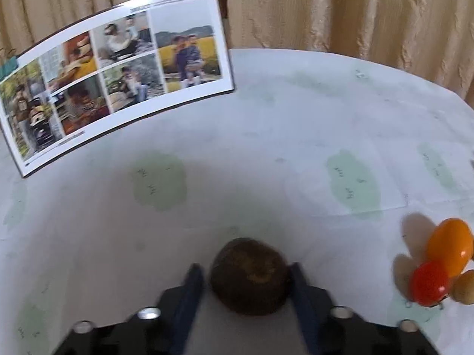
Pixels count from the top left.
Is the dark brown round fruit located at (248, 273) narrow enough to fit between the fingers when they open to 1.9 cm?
No
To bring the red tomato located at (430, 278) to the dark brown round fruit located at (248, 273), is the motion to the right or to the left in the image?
Left
